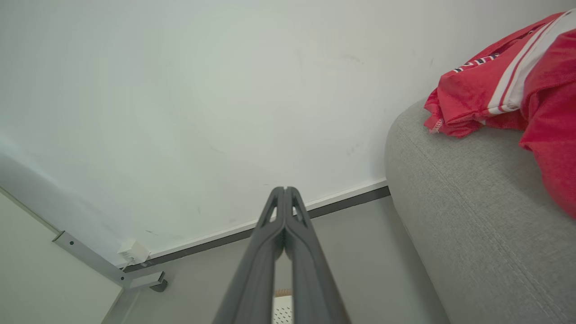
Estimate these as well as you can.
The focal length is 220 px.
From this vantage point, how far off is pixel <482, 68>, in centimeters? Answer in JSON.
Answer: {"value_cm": 23.6}
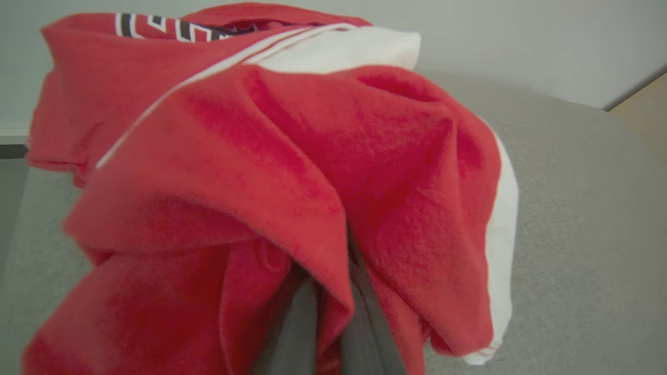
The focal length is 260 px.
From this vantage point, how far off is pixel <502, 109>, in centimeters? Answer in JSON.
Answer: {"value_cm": 27.3}
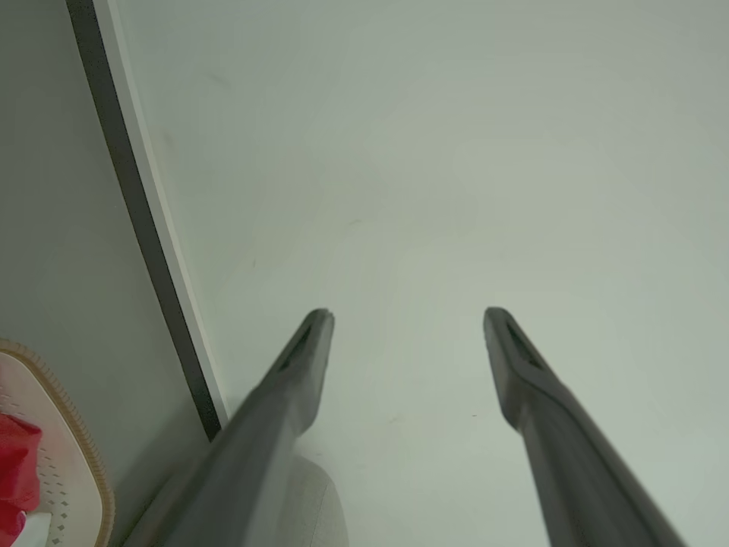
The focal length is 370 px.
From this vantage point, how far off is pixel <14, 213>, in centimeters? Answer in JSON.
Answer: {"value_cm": 46.7}
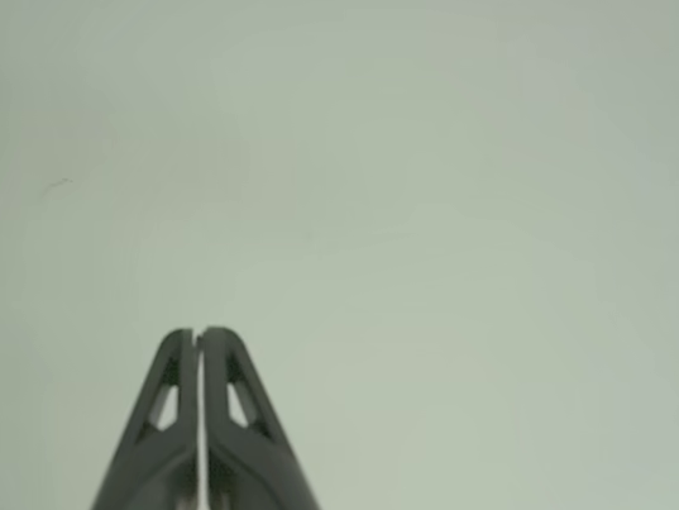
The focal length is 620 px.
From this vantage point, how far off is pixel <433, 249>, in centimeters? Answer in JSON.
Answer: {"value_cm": 64.1}
